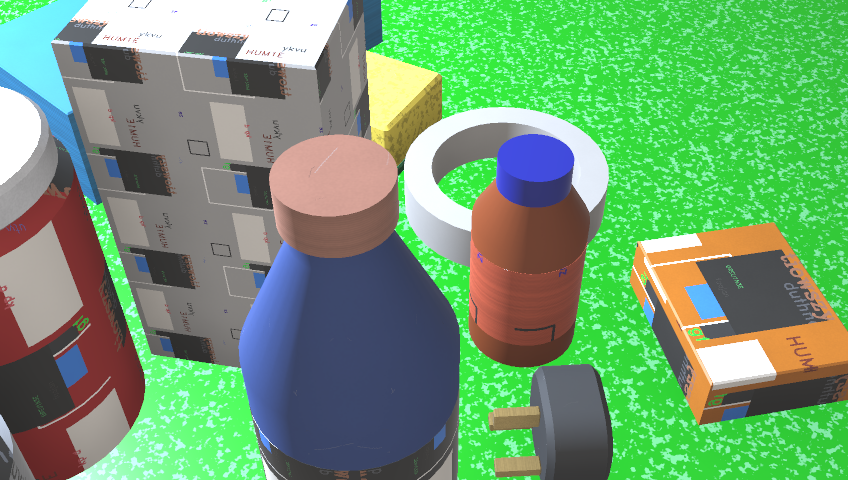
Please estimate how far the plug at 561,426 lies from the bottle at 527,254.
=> 68 mm
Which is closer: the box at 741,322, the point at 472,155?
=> the box at 741,322
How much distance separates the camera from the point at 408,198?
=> 482 mm
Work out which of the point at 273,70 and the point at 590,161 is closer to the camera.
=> the point at 273,70
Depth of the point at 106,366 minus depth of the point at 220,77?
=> 51 mm
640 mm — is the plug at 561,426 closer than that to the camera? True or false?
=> true
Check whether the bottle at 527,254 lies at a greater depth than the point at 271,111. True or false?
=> true
